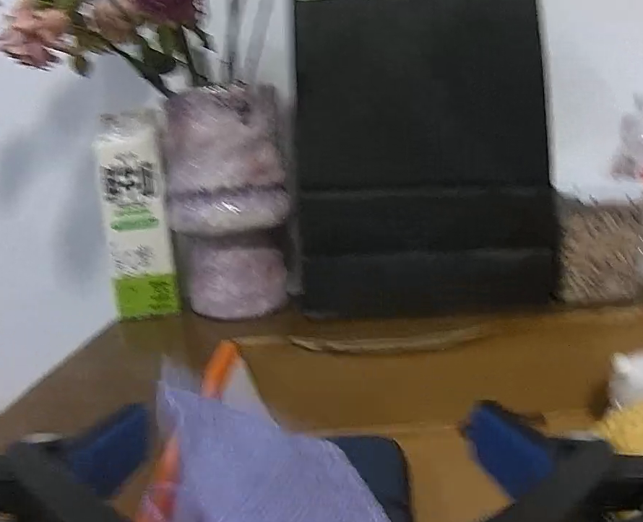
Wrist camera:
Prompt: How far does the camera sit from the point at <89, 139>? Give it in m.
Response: From the lens, the point at <89, 139> is about 0.663 meters away.

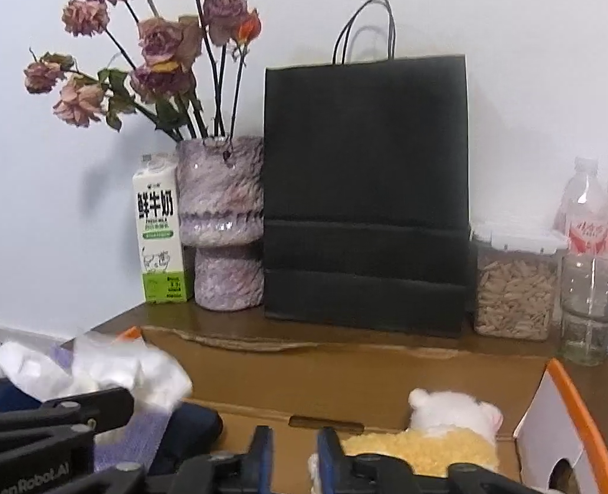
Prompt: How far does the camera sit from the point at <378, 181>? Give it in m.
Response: From the lens, the point at <378, 181> is about 0.506 meters away.

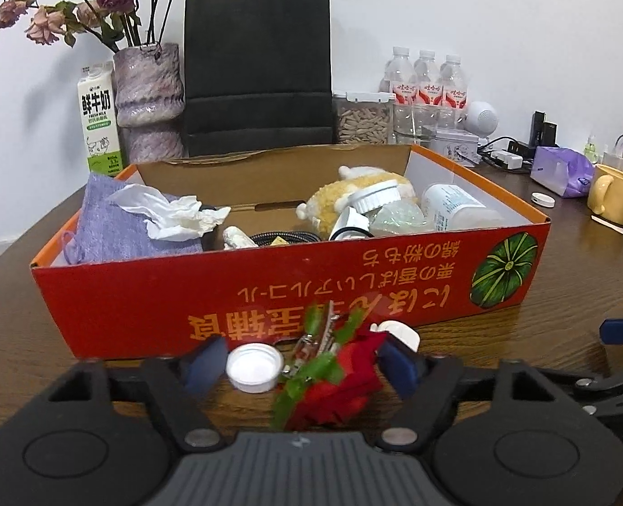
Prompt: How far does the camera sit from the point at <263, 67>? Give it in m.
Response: From the lens, the point at <263, 67> is about 0.508 meters away.

